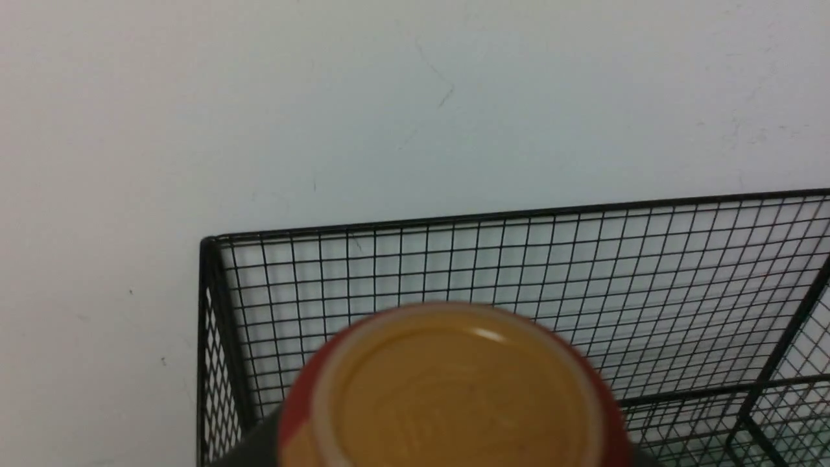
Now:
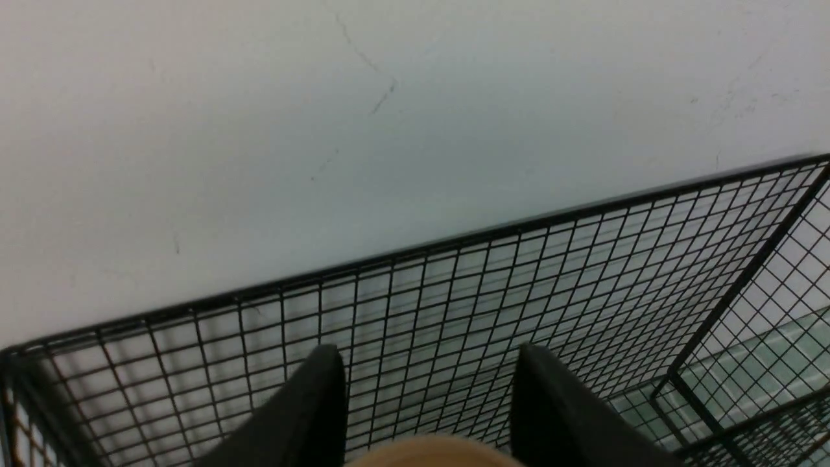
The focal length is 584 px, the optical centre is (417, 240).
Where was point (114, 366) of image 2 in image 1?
[266, 265]
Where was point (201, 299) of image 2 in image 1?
[324, 226]
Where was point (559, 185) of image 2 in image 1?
[588, 182]
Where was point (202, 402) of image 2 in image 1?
[316, 314]
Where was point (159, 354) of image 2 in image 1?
[294, 262]
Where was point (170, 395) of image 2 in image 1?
[296, 301]
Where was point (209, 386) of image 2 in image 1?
[322, 300]
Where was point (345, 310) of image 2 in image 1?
[419, 256]
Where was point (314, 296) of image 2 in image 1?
[397, 238]
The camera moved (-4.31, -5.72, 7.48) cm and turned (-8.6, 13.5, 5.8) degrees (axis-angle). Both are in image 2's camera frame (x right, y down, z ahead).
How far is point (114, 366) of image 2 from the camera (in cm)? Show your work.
Same point in image 1: (266, 265)
Lens distortion: small
Corrected for the turn = (266, 265) rotated by (8.6, -13.5, -5.8) degrees = (105, 199)
Shift in y = 199 − 366 = -167 px
Pixels from centre = 199 − 240 = -41 px
Depth = (focal length × move down − pixels from centre × move ahead) / shift = (584 × (-5.72) − (-41) × 7.48) / (-167) = (-3340.48 − (-306.68)) / (-167) = -3033.8 / (-167) = 18.2 cm
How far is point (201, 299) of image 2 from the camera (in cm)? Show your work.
Same point in image 1: (324, 226)
Lens distortion: small
Corrected for the turn = (324, 226) rotated by (8.6, -13.5, -5.8) degrees = (166, 151)
Shift in y = 151 − 299 = -148 px
Pixels from centre = 151 − 240 = -89 px
Depth = (focal length × move down − pixels from centre × move ahead) / shift = (584 × (-5.72) − (-89) × 7.48) / (-148) = (-3340.48 − (-665.72)) / (-148) = -2674.76 / (-148) = 18.1 cm
